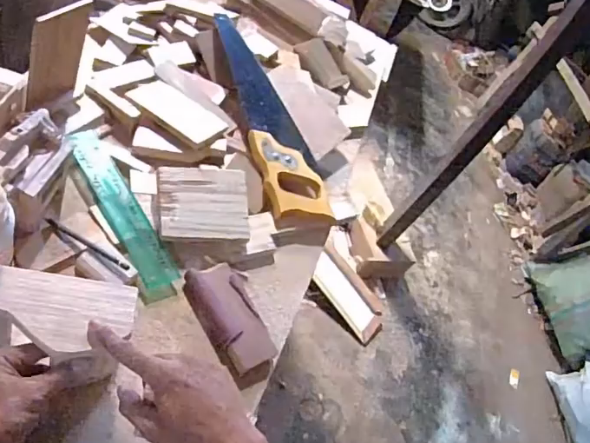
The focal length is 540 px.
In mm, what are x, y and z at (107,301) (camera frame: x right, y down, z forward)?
(-176, 74, 476)

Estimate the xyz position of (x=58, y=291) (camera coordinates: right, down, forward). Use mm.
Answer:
(-219, 63, 458)

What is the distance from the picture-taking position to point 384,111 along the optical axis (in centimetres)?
279.5

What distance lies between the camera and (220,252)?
0.679 meters

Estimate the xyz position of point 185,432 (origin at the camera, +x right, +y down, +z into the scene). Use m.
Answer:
(-0.088, 0.176, 0.417)

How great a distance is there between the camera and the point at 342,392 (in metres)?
1.698

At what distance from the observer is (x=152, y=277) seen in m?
0.608

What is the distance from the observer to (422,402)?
1.849 meters

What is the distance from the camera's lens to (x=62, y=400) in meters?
0.488

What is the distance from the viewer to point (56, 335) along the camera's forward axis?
43.0 centimetres

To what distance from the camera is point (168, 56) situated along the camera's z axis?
0.861 meters

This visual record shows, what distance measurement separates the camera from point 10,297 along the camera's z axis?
43.3 cm
